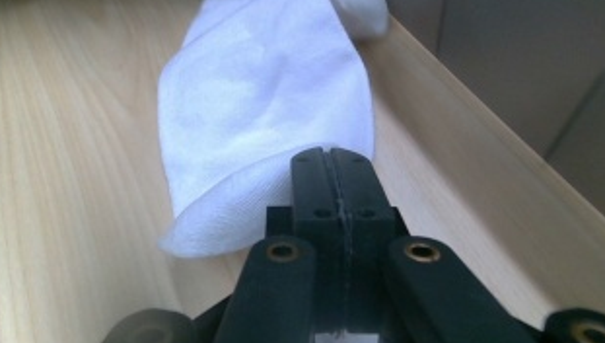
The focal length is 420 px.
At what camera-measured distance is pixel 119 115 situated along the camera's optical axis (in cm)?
18.7

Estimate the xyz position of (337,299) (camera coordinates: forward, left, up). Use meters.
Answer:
(0.080, -0.006, -0.024)

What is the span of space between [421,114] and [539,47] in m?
0.05

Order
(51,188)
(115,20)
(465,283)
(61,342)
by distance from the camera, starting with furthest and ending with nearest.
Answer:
(115,20)
(51,188)
(61,342)
(465,283)

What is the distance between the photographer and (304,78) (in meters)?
0.15

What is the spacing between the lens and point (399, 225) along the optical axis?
0.08 m

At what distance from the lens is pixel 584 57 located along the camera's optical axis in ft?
0.36

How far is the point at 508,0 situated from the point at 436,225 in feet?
0.24

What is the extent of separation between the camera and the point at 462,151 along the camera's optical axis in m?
0.16

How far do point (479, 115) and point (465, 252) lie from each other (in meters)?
0.06

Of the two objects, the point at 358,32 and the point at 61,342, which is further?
the point at 358,32

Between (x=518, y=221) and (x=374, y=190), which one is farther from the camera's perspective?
(x=518, y=221)

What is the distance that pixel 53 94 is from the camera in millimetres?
198

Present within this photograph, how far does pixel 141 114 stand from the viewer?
0.19m

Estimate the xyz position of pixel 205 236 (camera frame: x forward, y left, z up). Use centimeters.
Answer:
(11.6, 2.7, -1.8)

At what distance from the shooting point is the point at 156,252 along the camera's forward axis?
15.2 cm

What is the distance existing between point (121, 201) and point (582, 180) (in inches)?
6.40

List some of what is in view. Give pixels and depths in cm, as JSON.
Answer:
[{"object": "box", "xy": [559, 71], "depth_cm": 12.0}]
